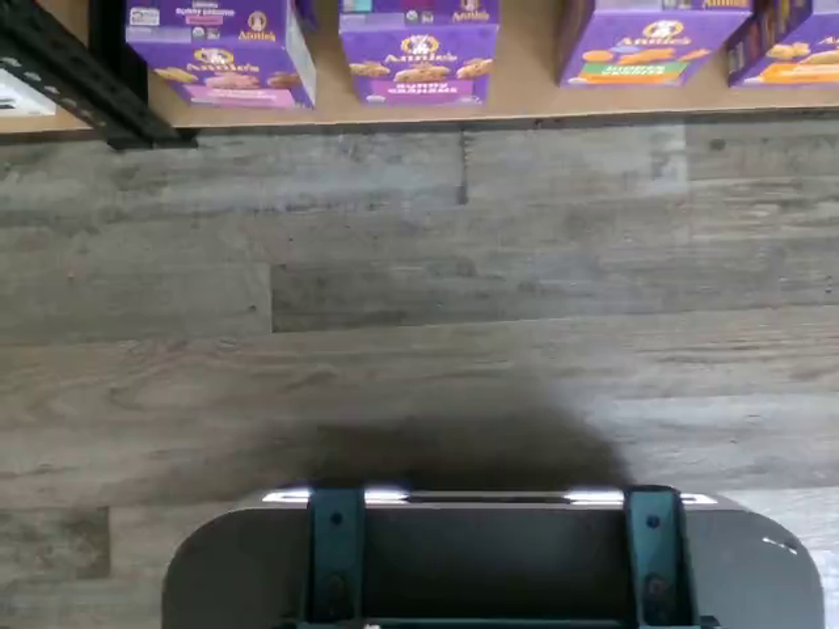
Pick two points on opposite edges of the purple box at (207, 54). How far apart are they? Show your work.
Real span ≈ 15.7 cm
Opposite edges: (139, 54), (308, 54)
Span in pixels = 308 - 139 = 169 px
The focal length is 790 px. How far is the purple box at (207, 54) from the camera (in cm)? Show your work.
Depth = focal length · real span / span in pixels = 790 · 15.7 / 169 = 73.4 cm
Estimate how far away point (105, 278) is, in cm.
95.0
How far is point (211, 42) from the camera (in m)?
0.69
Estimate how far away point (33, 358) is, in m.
0.94
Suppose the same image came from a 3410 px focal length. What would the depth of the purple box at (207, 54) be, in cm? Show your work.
Depth = focal length · real span / span in pixels = 3410 · 15.7 / 169 = 316.8 cm
